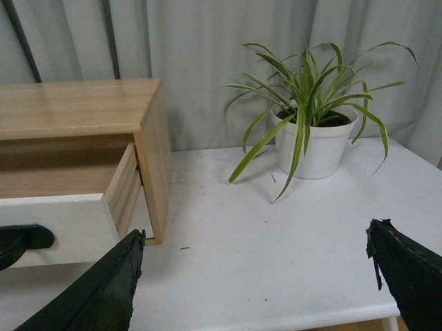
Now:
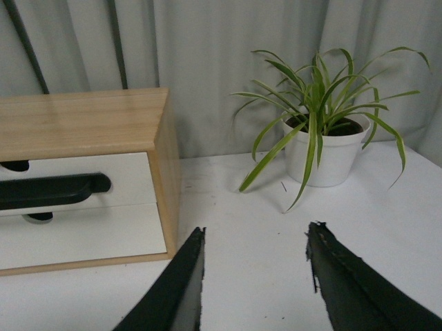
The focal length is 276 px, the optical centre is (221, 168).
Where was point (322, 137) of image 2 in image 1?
[310, 128]
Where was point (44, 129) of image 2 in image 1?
[33, 113]
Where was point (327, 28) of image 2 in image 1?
[316, 22]
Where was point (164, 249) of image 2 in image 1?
[151, 235]
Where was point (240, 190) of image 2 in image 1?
[230, 181]
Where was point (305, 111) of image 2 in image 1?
[295, 104]
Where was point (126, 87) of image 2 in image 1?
[118, 77]
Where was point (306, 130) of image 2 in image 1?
[295, 121]
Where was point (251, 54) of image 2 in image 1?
[242, 47]
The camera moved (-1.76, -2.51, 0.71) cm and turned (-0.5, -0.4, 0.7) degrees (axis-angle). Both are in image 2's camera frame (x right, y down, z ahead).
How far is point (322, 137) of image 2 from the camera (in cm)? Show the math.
In image 1: (310, 128)
Lens distortion: small
With the camera's turn undone = (310, 128) rotated by (0.5, 0.4, -0.7) degrees = (312, 124)
Disparity in y = 124 - 137 = -13 px
Pixels from centre = 124 - 168 = -44 px
Depth = (focal length * move down - pixels from centre * move ahead) / disparity = (276 * (-2.51) - (-44) * 0.71) / (-13) = (-692.76 - (-31.24)) / (-13) = -661.52 / (-13) = 50.9 cm
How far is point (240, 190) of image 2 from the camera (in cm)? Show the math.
In image 1: (230, 181)
Lens distortion: small
With the camera's turn undone = (230, 181) rotated by (0.5, 0.4, -0.7) degrees = (232, 178)
Disparity in y = 178 - 190 = -12 px
Pixels from centre = 178 - 168 = 10 px
Depth = (focal length * move down - pixels from centre * move ahead) / disparity = (276 * (-2.51) - 10 * 0.71) / (-12) = (-692.76 - 7.1) / (-12) = -699.86 / (-12) = 58.3 cm
